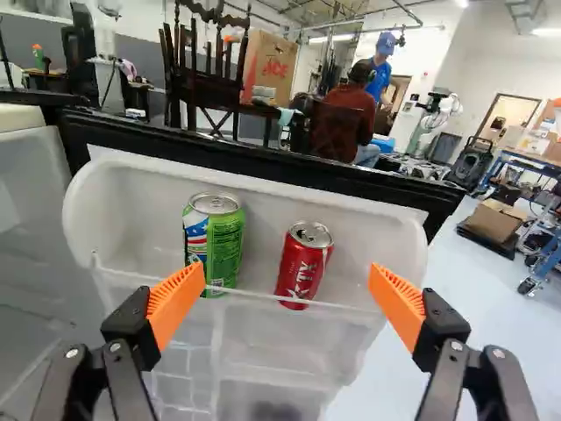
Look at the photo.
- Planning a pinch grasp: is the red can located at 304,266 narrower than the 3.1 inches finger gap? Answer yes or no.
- Yes
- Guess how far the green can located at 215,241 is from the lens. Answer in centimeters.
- Its depth is about 20.6 centimeters.
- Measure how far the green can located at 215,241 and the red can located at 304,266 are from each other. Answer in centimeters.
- ~9.5 centimeters
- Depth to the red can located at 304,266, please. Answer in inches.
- Looks like 8.8 inches.
